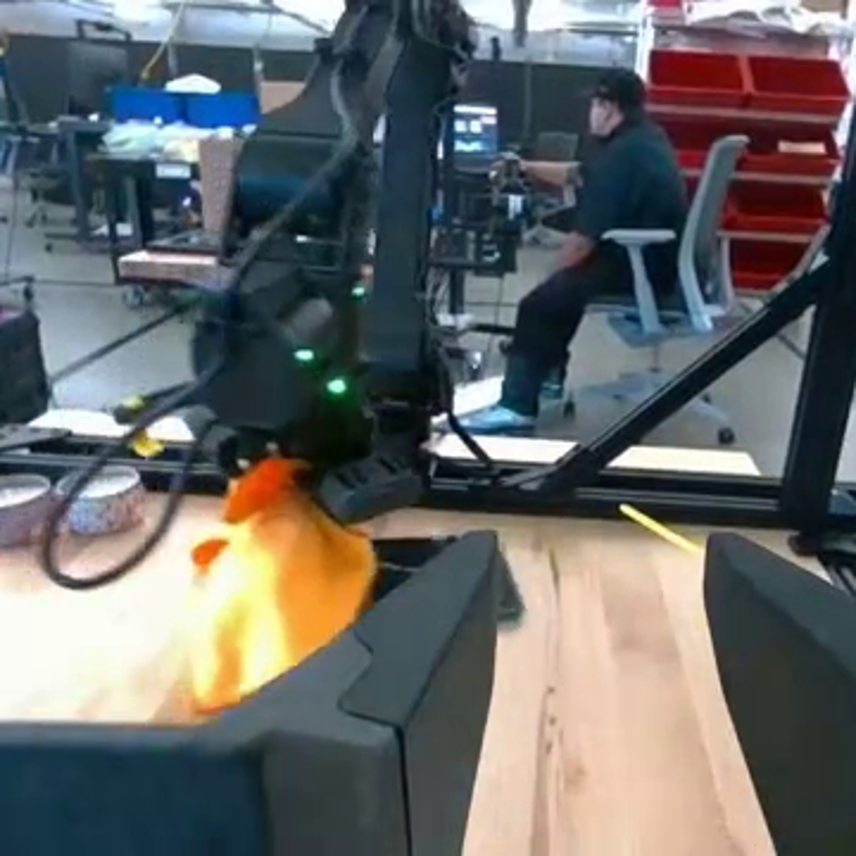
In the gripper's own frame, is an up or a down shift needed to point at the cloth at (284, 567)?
down

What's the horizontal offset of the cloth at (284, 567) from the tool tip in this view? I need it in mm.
left 159 mm

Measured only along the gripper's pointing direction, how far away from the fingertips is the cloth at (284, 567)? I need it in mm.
308 mm

